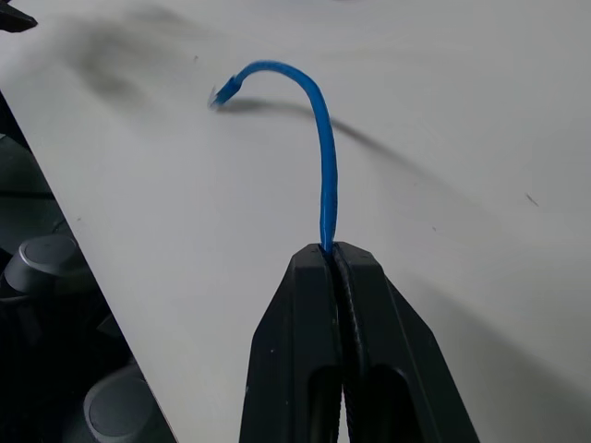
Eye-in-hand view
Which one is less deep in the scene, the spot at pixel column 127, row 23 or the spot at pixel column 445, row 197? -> the spot at pixel column 445, row 197
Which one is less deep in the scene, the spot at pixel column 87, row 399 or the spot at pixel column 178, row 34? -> the spot at pixel column 178, row 34
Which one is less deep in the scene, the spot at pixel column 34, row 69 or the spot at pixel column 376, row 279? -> the spot at pixel column 376, row 279
